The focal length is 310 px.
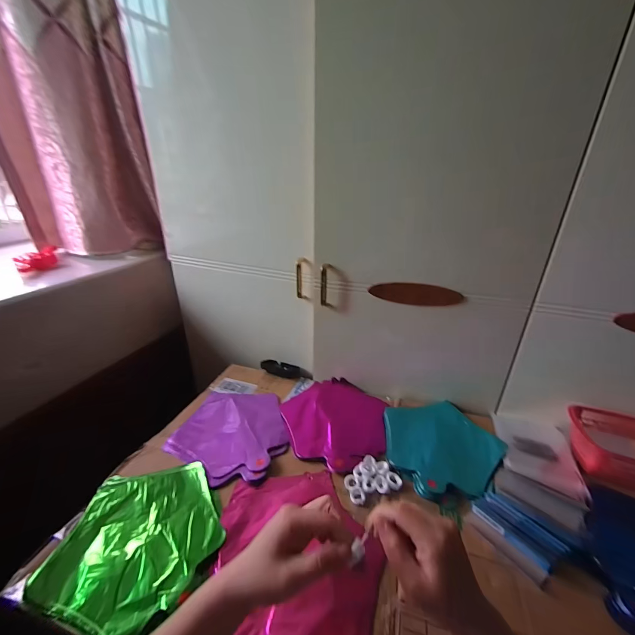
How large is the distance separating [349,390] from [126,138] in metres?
1.04

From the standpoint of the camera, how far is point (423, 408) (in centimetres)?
75.2

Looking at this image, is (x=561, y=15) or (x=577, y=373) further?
(x=577, y=373)

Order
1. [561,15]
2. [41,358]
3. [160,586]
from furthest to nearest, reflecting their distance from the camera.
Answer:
[41,358] → [561,15] → [160,586]

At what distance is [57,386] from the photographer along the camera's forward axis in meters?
0.94

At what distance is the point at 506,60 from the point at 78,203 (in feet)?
3.79

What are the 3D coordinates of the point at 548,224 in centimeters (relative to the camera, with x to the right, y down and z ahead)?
(43.9, -17.5, 58.4)

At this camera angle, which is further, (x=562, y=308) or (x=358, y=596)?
(x=562, y=308)

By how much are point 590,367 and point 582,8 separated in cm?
100.4

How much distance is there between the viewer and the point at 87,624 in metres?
0.39

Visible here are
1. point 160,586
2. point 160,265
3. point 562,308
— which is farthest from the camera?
point 160,265

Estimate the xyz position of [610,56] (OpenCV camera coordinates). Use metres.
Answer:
(0.432, -0.385, 0.455)

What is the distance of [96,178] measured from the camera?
952 millimetres

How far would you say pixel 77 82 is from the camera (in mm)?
887

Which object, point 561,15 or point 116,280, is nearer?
point 561,15

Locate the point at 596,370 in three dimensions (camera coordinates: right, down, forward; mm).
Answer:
(924, 174, 1018)

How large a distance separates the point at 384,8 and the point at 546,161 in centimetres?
39.4

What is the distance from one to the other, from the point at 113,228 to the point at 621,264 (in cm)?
158.6

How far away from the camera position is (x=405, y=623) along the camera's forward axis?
15.66 inches

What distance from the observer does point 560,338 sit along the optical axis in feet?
3.60

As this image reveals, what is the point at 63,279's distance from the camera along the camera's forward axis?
0.95 m

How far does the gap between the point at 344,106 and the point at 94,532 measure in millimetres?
893

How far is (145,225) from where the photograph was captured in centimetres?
108.8
